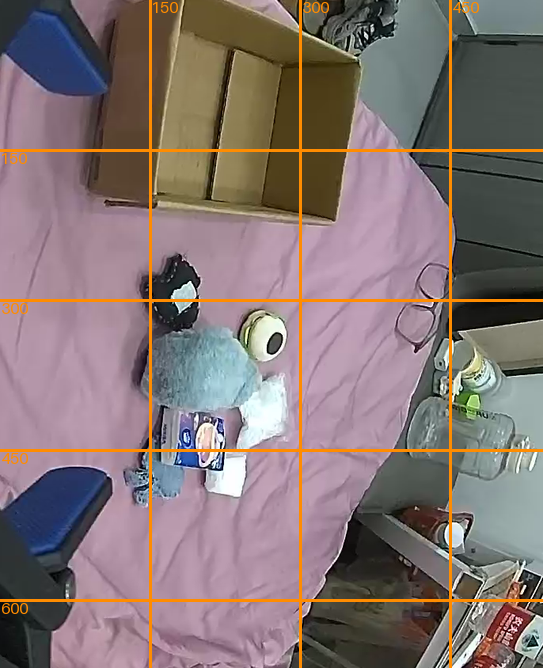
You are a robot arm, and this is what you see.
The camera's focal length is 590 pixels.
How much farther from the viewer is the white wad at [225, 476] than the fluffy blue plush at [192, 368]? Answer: 11.2 cm
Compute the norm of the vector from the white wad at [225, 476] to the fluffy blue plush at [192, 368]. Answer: 16.4 cm
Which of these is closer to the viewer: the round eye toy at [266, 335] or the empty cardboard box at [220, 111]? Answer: the empty cardboard box
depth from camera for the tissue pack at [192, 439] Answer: 54.3 cm
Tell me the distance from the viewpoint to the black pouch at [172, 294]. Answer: 51.3 cm
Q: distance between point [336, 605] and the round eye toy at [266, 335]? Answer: 82.4 cm
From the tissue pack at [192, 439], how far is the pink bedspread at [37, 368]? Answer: 16.6 cm
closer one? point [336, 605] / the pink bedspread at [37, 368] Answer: the pink bedspread at [37, 368]
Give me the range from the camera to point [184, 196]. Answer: 48.9 cm
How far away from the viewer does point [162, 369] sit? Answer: 49.1 cm
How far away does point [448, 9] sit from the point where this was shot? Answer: 159.0 cm
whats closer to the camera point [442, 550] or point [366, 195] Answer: point [366, 195]
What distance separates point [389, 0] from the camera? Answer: 120.8 cm
